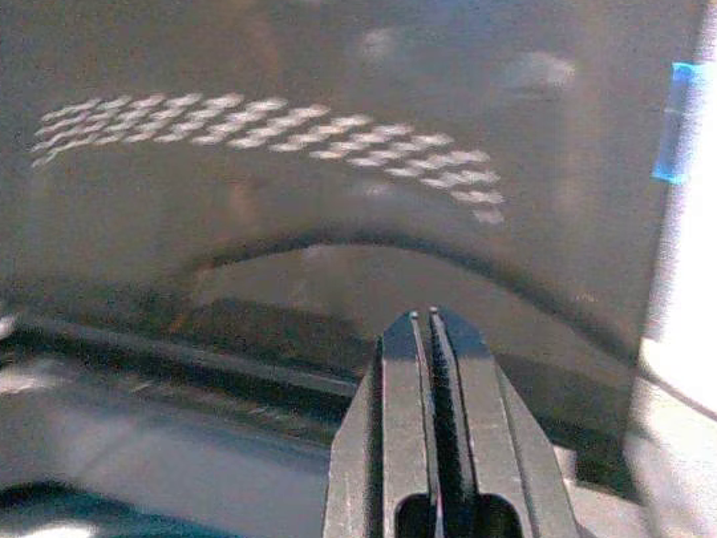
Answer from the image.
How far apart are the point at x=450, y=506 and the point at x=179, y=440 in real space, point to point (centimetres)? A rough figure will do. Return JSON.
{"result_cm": 24}
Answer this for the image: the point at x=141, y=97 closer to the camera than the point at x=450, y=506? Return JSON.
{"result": false}
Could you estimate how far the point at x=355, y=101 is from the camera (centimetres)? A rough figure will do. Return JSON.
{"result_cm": 25}
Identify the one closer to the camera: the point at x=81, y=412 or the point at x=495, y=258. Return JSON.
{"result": "point at x=495, y=258"}
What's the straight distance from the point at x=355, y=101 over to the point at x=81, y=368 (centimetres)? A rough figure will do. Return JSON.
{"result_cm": 21}
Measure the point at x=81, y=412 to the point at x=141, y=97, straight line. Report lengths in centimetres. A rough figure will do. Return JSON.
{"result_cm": 17}
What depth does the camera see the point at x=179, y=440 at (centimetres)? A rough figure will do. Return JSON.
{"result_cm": 28}
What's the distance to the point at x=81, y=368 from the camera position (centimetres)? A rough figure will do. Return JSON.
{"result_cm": 31}
